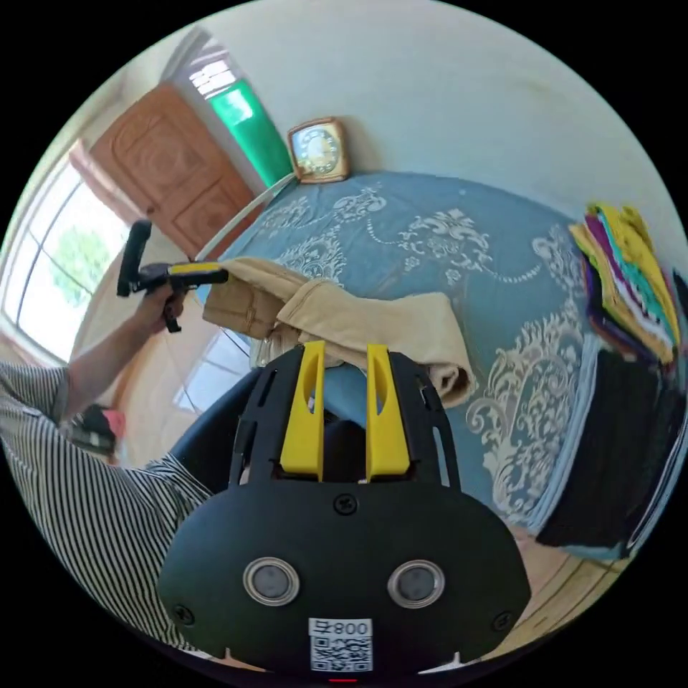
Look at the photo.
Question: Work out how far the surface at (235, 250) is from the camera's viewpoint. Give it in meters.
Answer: about 0.946 m

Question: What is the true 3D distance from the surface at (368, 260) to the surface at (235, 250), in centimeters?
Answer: about 82.1 cm

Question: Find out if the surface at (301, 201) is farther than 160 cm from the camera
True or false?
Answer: false

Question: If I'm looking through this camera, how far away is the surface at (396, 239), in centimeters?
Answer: about 59.4 cm

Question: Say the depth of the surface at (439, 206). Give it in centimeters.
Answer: about 60.5 cm

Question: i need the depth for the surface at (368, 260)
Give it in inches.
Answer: about 23.3 in

